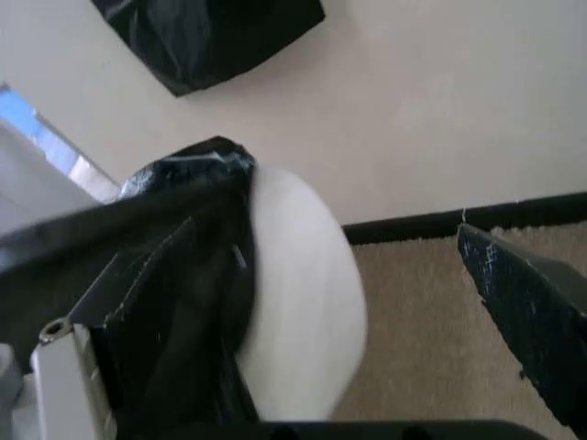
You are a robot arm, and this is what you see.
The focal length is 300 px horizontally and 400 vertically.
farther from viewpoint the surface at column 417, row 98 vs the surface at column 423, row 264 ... the surface at column 423, row 264
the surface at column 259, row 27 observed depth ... 345 mm
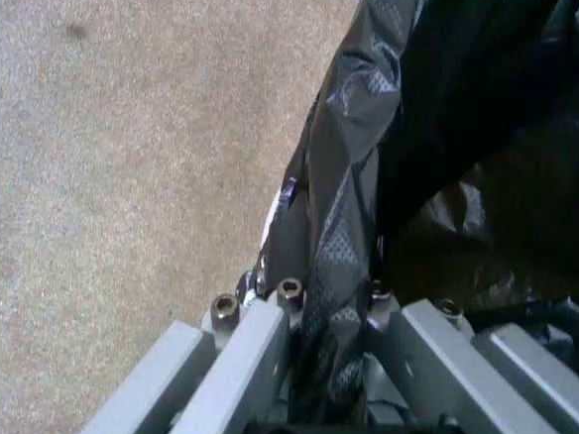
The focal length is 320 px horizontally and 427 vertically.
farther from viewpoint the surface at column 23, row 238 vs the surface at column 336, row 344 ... the surface at column 23, row 238
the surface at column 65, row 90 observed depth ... 348 mm
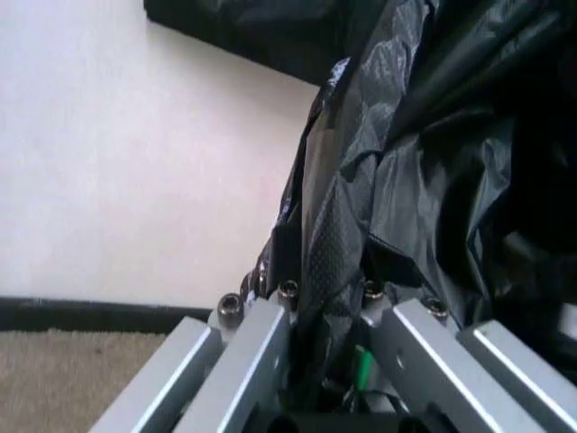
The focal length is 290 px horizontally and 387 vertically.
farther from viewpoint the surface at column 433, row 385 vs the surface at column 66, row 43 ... the surface at column 66, row 43
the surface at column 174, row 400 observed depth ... 67 mm
